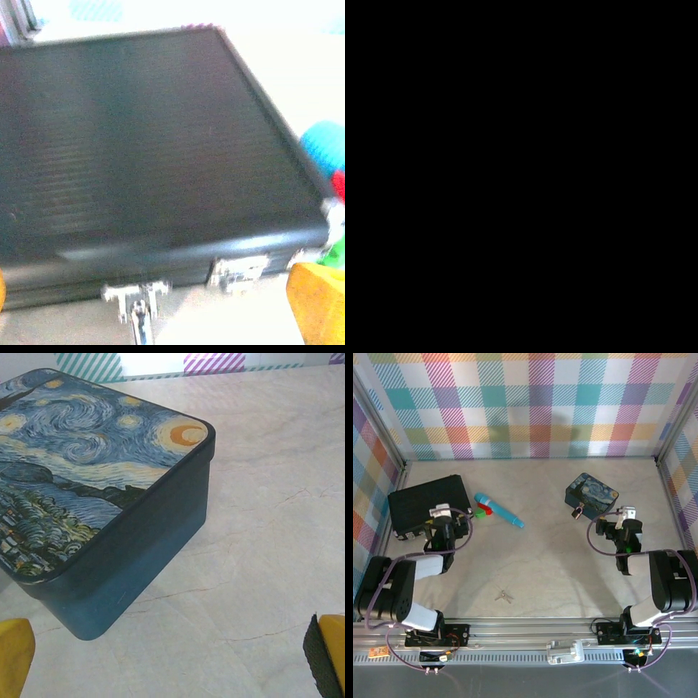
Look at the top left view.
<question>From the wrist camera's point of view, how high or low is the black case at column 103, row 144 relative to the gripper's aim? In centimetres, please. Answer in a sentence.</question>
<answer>In the eye-in-hand camera, the up/down gap between the gripper's aim and the black case at column 103, row 144 is 1.7cm up.</answer>
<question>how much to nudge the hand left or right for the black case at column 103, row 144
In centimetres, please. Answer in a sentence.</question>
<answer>With respect to the gripper tips, the lateral displacement of the black case at column 103, row 144 is 2.3cm left.</answer>
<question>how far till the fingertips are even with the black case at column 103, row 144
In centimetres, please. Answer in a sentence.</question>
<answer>The approach-axis offset between the TCP and the black case at column 103, row 144 is 8.4cm.</answer>
